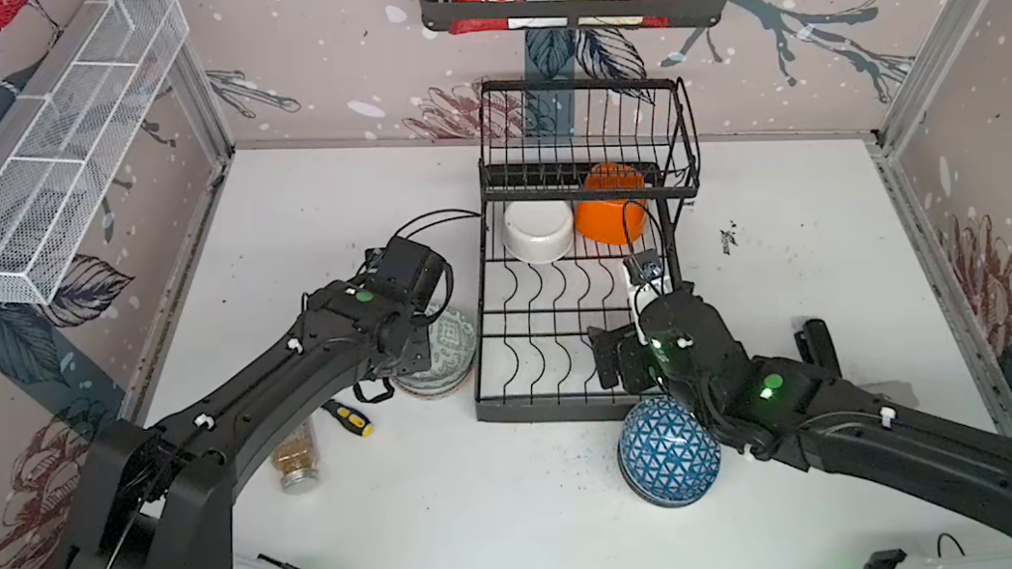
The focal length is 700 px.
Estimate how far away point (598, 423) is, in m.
0.906
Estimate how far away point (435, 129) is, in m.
1.264
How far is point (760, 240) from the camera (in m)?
1.093
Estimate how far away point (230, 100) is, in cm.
121.0
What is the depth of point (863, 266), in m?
1.068
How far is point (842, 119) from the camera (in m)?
1.242
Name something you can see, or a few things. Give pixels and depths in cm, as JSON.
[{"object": "white ceramic bowl", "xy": [531, 230], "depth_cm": 102.2}, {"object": "small glass jar", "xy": [295, 458], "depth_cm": 83.7}, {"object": "yellow black screwdriver", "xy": [348, 416], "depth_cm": 89.4}]
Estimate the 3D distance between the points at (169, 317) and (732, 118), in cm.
99.3
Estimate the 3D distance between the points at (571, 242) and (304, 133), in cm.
53.9
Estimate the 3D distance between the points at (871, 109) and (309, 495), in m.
1.080
